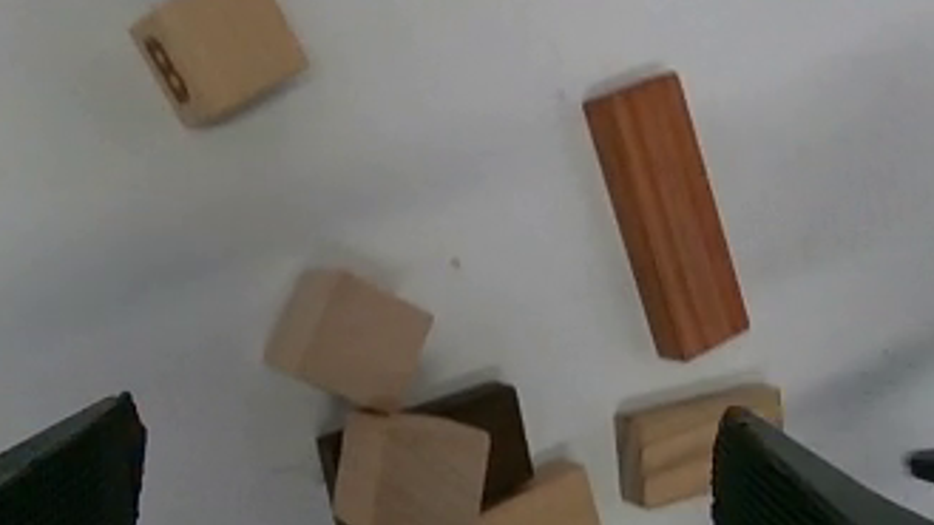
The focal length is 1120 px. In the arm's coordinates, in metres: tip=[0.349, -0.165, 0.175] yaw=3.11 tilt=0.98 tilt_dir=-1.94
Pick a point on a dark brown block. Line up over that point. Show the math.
Dark brown block: at (498, 410)
Where the gripper would land: (170, 360)
Gap right in the image ≈ 0.092 m
Gap up in the image ≈ -0.014 m
Image right, in the arm's axes = (cos(yaw), sin(yaw)) = (cos(3.11), sin(3.11)) = (-1.000, 0.032)
Image up, in the arm's axes = (-sin(yaw), cos(yaw)) = (-0.032, -1.000)
Move = gap right × image right + gap up × image up = 0.092 × (-1.000, 0.032) + (-0.014) × (-0.032, -1.000) = (-0.092, 0.017) m
Goal = tip + move = (0.349, -0.165) + (-0.092, 0.017) = (0.257, -0.148) m
Distance to move = √((-0.092)² + 0.017²) = 0.094 m
Lined up before moving (within 0.02 m)? 0.094 ≥ 0.02, so no
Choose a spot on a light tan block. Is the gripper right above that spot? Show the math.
Light tan block: at (220, 46)
Where the gripper would land: (170, 360)
Gap right in the image ≈ 0.004 m
Gap up in the image ≈ 0.078 m
Image right, in the arm's axes = (cos(yaw), sin(yaw)) = (cos(3.11), sin(3.11)) = (-1.000, 0.032)
Image up, in the arm's axes = (-sin(yaw), cos(yaw)) = (-0.032, -1.000)
Move = gap right × image right + gap up × image up = 0.004 × (-1.000, 0.032) + 0.078 × (-0.032, -1.000) = (-0.006, -0.078) m
Goal = tip + move = (0.349, -0.165) + (-0.006, -0.078) = (0.343, -0.243) m
Distance to move = √((-0.006)² + (-0.078)²) = 0.078 m
Lined up (within 0.02 m)? 0.078 ≥ 0.02, so no
